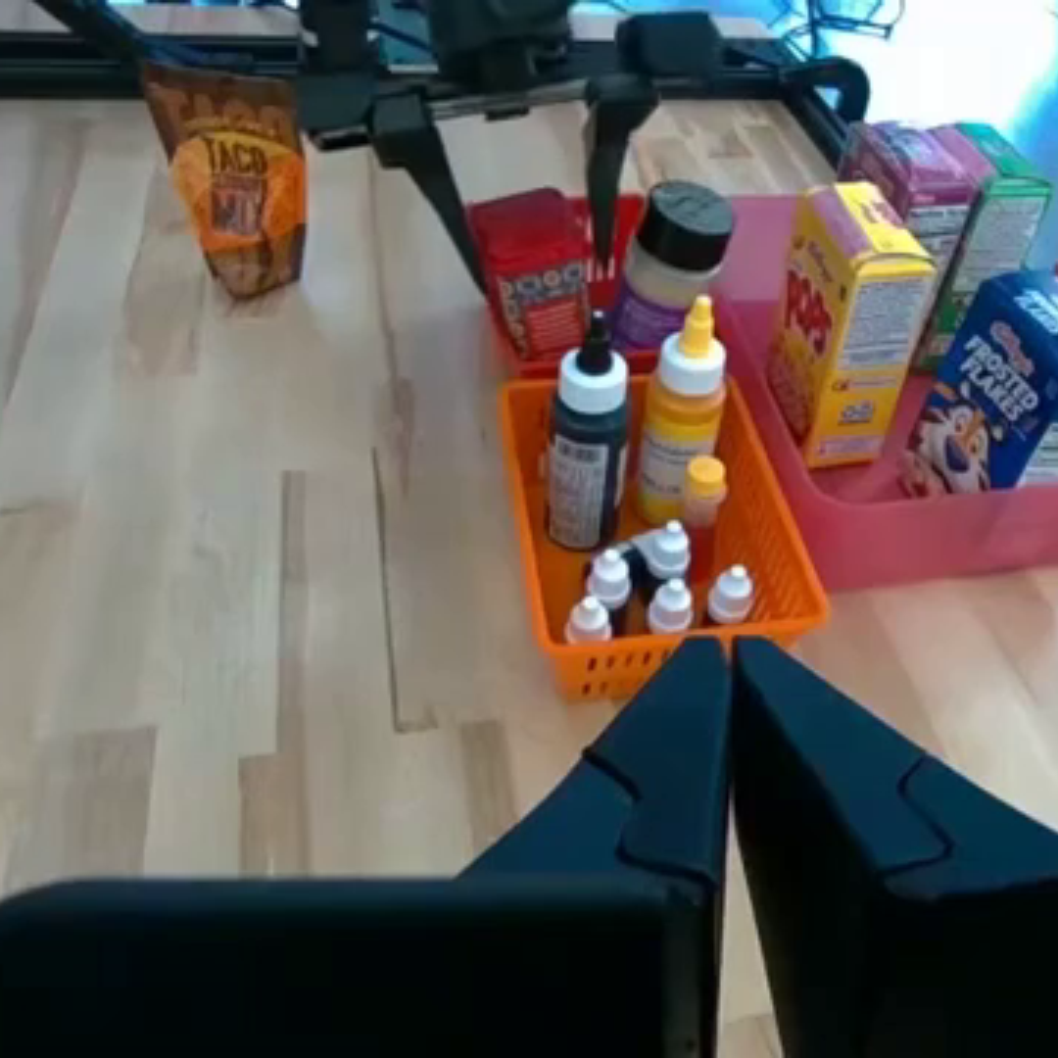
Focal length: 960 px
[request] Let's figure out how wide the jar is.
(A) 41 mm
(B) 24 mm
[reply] A
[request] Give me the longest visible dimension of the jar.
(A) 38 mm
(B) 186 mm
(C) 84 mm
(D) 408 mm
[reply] C
